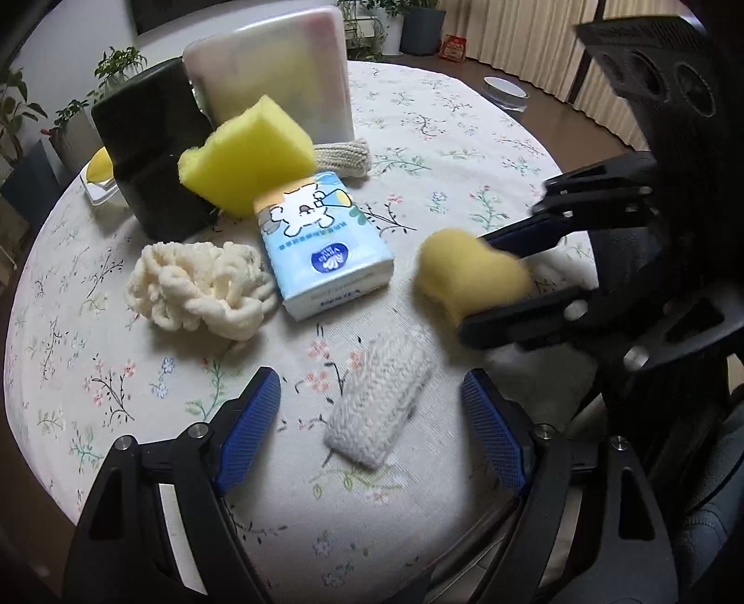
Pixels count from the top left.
what is distance between the beige knitted roll at (344,156) and the yellow block sponge at (247,154)
Roughly is fine. Say it as you would aloud.
Seventy millimetres

How far apart, point to point, are the round floral table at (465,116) and the blue tissue pack at (323,244)? Roughly is fine. Say it as you would aloud.
Two hundred fifty-seven millimetres

Compute the depth of the white knitted roll at (379,407) in camera coordinates. Roughly is fine. Say it as you would aloud.
Ninety-eight millimetres

open gripper how much for the blue tissue pack? Roughly is fine. Say it as you would aloud.
Fifty-one millimetres

I want to know how far the black box at (149,149) is from the translucent plastic container at (270,79). Roughly is fine. Say it as you would aloud.
Eighty-five millimetres

